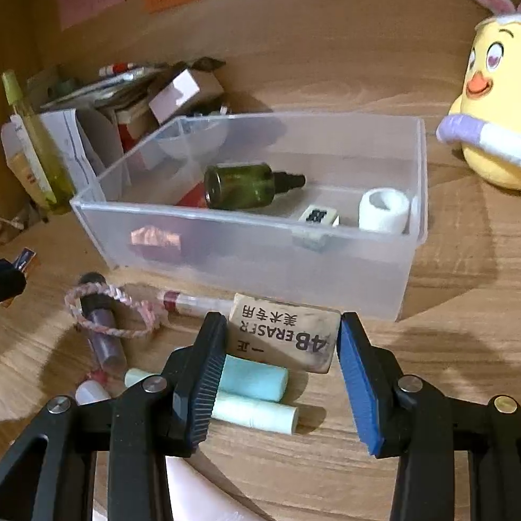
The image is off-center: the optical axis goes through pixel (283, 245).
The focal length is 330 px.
**how far is the bottle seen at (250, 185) from the camera along each axis (x right, y down, z forward)? give three numbers in millimetres.**
(-23, -46, 265)

**camera frame is x right, y down, z forward. where is the yellow bunny plush, in millimetres?**
(194, -106, 196)

**Report x, y, z in millimetres for the white tape roll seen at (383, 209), relative to the camera, with axes x right, y down, z forward.**
(84, -26, 253)

